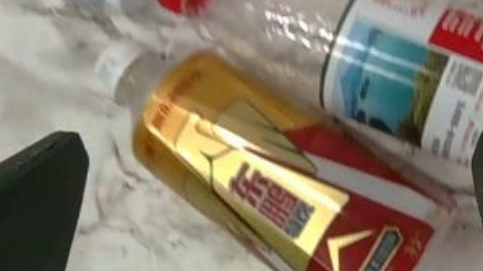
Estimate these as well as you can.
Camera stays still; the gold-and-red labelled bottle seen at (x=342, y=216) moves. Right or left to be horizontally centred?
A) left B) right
A)
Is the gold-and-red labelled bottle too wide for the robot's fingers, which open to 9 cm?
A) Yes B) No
B)
